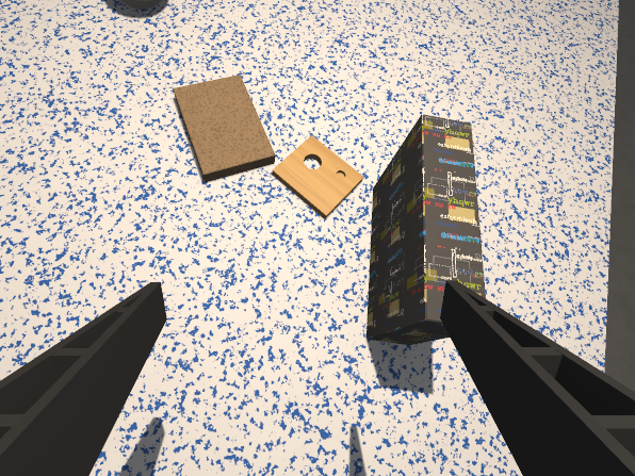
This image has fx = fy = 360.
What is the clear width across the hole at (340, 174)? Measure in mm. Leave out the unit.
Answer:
9
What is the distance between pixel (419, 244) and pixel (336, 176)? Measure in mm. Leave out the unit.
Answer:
140
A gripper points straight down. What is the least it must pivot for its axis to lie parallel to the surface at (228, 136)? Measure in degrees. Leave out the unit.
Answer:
90
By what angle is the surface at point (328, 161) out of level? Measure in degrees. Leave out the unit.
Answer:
0
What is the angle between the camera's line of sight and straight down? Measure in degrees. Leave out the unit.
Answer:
24
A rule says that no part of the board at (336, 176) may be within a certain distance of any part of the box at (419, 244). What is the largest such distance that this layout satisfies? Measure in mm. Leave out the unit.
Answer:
13
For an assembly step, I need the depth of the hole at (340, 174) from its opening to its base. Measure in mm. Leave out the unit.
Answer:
4
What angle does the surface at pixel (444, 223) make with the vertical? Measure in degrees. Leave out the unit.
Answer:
90
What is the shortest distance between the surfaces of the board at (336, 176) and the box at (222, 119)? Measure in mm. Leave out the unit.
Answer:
6
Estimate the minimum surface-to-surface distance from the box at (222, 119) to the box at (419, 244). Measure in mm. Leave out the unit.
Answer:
99
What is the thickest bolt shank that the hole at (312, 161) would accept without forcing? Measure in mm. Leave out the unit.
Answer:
18
